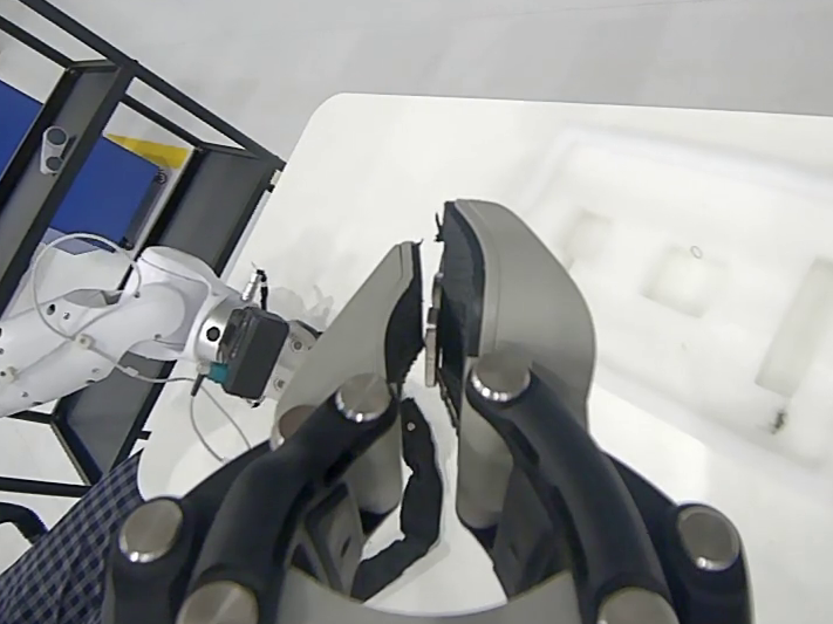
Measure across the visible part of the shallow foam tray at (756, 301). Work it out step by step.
Actual span: about 21.2 cm
Edges: (669, 421), (758, 159)
Span in the image = sqrt((758 - 669)^2 + (421 - 159)^2) = 277 px
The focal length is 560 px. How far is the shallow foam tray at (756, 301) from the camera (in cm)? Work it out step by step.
Depth = focal length * actual span / span in the image = 560 * 21.2 / 277 = 42.9 cm
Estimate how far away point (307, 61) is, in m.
2.000
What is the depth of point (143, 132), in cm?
244.1
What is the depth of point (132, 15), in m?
3.204
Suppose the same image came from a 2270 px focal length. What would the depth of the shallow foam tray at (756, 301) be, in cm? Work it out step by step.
Depth = focal length * actual span / span in the image = 2270 * 21.2 / 277 = 173.7 cm
